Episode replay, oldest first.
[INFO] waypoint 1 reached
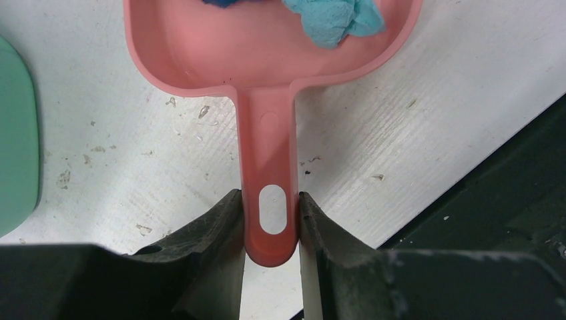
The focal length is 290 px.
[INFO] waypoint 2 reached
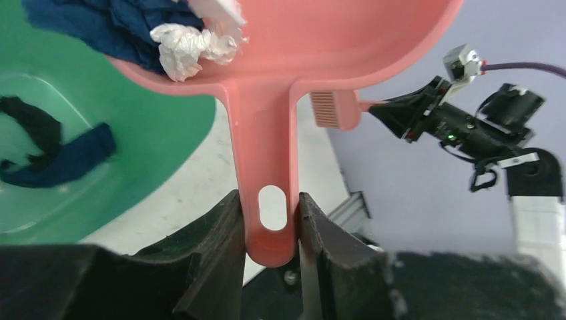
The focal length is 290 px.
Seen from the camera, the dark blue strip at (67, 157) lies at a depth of 38.5 cm.
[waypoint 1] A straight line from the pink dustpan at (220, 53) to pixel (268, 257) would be 11.4 cm long.
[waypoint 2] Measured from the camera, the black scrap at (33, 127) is 36.7 cm away.
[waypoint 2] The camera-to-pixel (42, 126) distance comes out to 37.4 cm.
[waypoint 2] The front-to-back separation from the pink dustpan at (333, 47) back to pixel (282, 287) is 48.6 cm.
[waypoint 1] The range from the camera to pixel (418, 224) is 19.7 cm.
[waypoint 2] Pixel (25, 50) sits 33.6 cm from the camera.
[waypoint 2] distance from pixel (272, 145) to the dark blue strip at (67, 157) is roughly 39.1 cm
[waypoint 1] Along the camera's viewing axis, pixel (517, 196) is 17.7 cm out.
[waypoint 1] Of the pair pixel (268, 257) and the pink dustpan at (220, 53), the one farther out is the pink dustpan at (220, 53).
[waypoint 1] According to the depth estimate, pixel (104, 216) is 24.8 cm from the camera.
